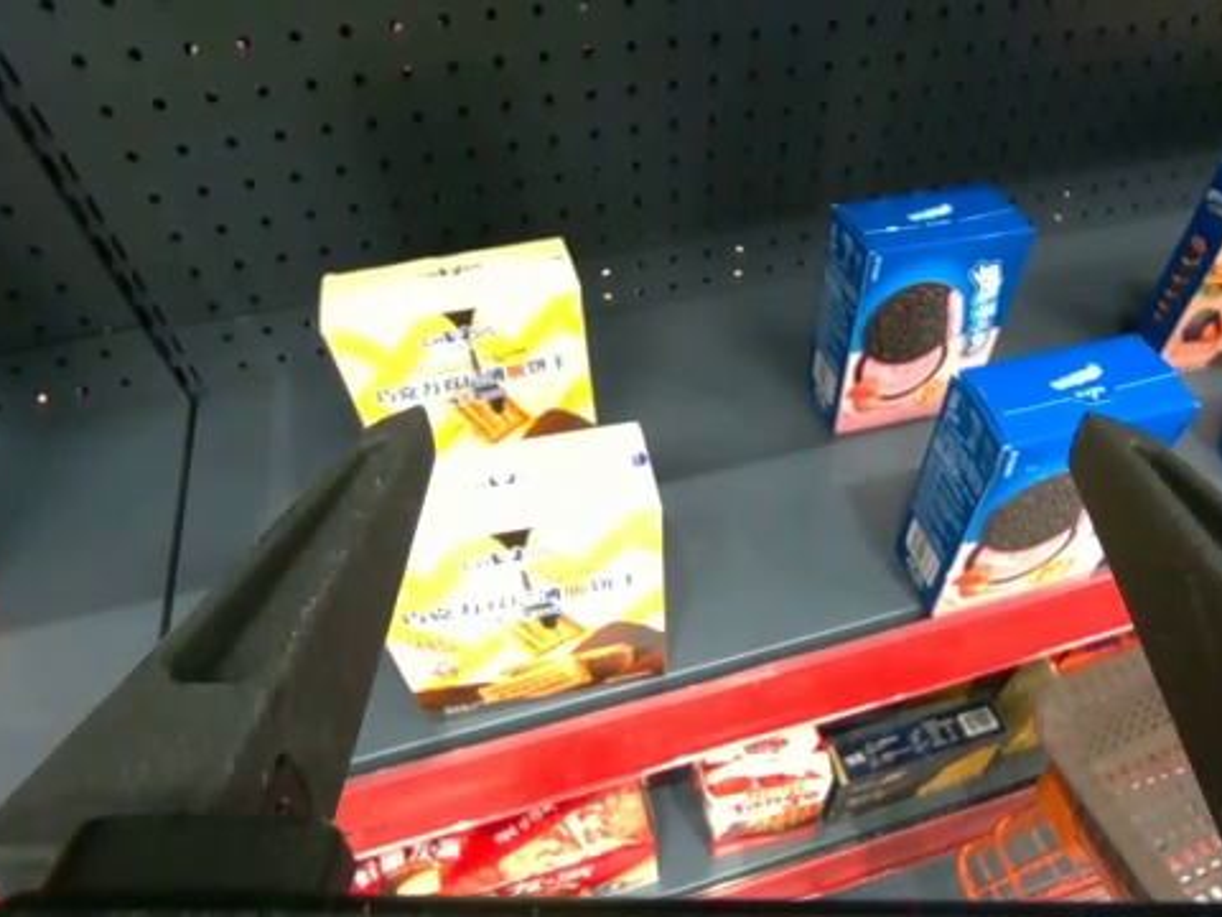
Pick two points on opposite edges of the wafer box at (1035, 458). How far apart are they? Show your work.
Actual size ~ 16.5 cm
Edges: (936, 611), (1112, 340)
Size in pixels = sqrt((1112 - 936)**2 + (611 - 340)**2) = 323 px
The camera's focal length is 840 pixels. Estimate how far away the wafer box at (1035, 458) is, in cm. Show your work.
Distance = focal length * actual size / size in pixels = 840 * 16.5 / 323 = 42.9 cm
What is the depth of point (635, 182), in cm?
58.5
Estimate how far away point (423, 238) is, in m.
0.564
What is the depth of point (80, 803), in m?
0.064
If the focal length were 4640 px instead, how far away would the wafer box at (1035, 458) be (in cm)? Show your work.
Distance = focal length * actual size / size in pixels = 4640 * 16.5 / 323 = 237.0 cm
